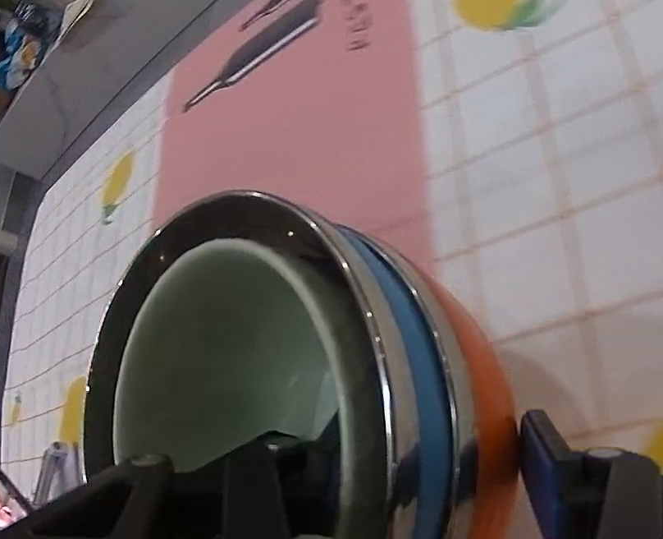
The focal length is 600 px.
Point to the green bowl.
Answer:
(225, 357)

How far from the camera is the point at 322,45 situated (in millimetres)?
440

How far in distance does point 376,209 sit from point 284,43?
20.9cm

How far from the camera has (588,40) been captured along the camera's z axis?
27.8 cm

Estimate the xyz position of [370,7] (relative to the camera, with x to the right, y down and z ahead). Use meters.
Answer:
(0.023, -0.188, 0.415)

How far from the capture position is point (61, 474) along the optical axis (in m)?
0.543

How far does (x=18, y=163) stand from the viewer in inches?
93.64

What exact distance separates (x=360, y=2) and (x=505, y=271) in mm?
256

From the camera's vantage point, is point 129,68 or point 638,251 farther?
point 129,68

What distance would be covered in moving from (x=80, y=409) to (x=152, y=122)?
0.986 ft

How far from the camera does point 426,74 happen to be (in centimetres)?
35.4

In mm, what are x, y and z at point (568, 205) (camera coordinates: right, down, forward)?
(106, -29, 262)

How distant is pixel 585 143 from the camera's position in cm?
26.4

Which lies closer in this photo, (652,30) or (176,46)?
(652,30)

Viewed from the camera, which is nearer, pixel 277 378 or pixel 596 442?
pixel 277 378

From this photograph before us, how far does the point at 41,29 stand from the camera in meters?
1.830

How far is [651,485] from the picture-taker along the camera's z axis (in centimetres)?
7.8

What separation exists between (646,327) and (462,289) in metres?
0.094
